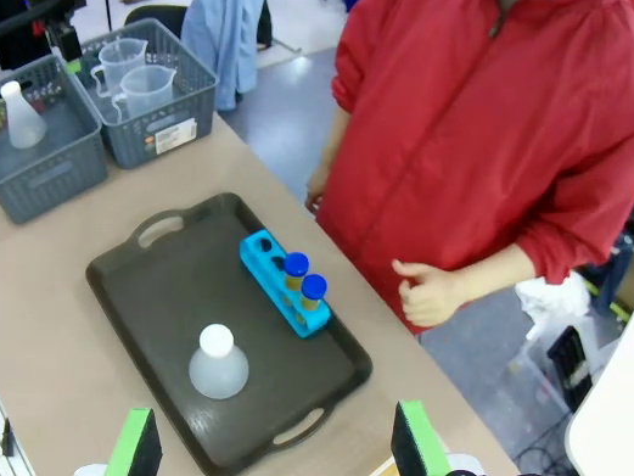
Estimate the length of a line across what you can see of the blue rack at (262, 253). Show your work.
Actual size ≈ 17.3 cm
Edges: (249, 237), (319, 328)
Size in the image = √((319 - 249)² + (328 - 237)²) = 115 px
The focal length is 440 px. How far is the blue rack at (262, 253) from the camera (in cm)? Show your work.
Depth = focal length · actual size / size in the image = 440 · 17.3 / 115 = 66.2 cm
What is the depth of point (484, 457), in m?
0.593
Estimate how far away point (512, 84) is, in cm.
42.8
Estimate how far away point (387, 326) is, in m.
0.682
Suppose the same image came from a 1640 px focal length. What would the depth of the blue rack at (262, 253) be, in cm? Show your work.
Depth = focal length · actual size / size in the image = 1640 · 17.3 / 115 = 246.7 cm
